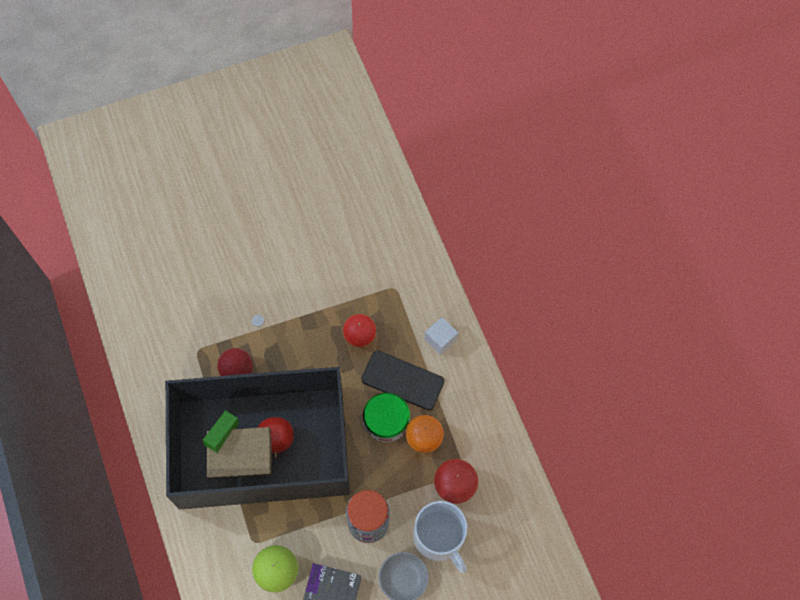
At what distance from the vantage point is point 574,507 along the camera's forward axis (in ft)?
8.43

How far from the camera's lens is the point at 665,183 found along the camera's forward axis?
9.506ft

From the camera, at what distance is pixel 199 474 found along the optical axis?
1.88 meters

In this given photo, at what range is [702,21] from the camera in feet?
10.15

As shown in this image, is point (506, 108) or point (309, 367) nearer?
point (309, 367)

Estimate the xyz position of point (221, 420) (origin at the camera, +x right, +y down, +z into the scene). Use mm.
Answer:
(-305, 206, 1813)

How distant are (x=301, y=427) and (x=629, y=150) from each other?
145.4 centimetres

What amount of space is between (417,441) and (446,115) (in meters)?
1.35

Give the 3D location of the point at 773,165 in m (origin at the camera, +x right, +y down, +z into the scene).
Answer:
(1.030, -0.371, 2.923)

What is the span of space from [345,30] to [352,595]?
1155mm

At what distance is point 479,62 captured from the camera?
3.03m

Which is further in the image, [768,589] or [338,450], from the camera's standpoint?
[768,589]

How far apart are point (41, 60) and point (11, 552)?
1203mm

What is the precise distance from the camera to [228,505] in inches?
73.31

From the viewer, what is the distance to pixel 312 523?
72.97 inches

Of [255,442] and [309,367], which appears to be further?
[309,367]

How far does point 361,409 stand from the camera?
193.0cm
